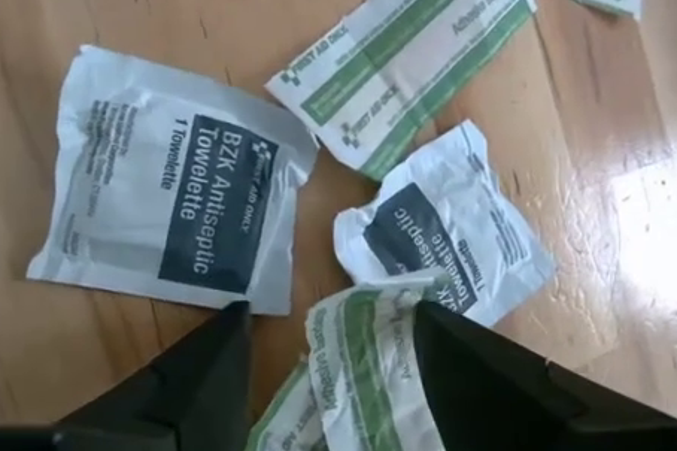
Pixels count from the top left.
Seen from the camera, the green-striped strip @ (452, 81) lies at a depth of 12.8 centimeters.
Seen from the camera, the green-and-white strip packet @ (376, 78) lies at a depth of 11.9 centimeters.
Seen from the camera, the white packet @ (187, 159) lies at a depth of 10.2 centimeters.
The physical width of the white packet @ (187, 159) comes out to 5.0 centimeters.
